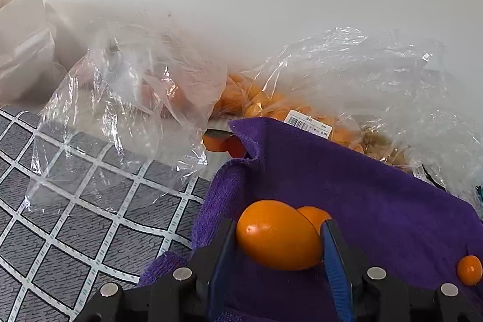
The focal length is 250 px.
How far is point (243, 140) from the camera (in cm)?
21.3
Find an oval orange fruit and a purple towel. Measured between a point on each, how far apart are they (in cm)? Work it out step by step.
Oval orange fruit: at (274, 234), depth ≈ 10.2 cm
Purple towel: at (413, 229), depth ≈ 25.2 cm
Gap in the image plane ≈ 16.3 cm
Depth gap = 25.2 - 10.2 = 15.0 cm
Distance = sqrt(gap in the image plane^2 + depth gap^2) = sqrt(16.3^2 + 15.0^2) = 22.2 cm
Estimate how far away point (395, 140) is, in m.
0.332
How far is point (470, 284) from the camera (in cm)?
19.5
